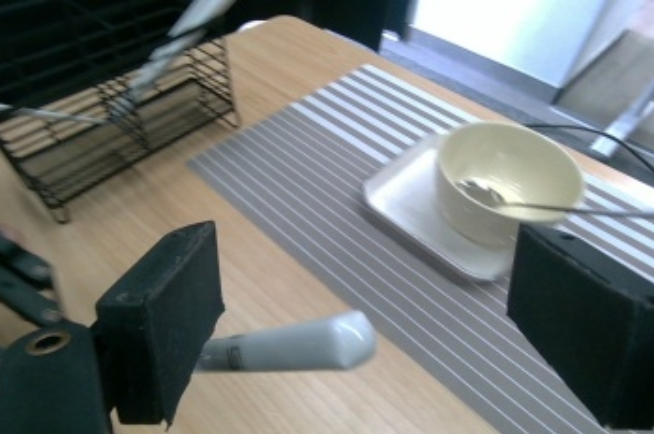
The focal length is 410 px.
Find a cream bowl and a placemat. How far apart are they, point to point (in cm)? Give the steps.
Cream bowl: at (493, 154), depth ≈ 38.6 cm
Placemat: at (293, 165), depth ≈ 42.5 cm
Offset across the image ≈ 19.4 cm
Depth offset = 42.5 - 38.6 = 3.9 cm
Distance = √(offset across the image² + depth offset²) = √(19.4² + 3.9²) = 19.8 cm
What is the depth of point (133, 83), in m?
0.383
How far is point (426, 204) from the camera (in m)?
0.392
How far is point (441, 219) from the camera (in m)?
0.380
